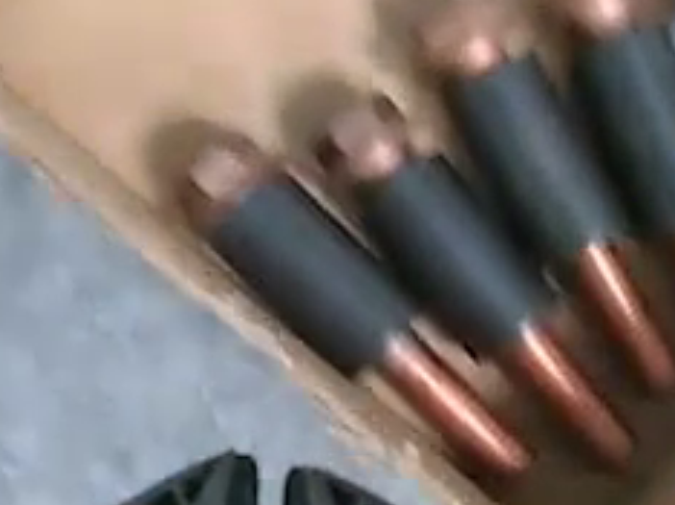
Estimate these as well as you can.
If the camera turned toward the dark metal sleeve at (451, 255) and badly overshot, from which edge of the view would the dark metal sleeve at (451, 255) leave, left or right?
left
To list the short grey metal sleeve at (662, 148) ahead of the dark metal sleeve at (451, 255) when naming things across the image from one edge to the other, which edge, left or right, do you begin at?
right
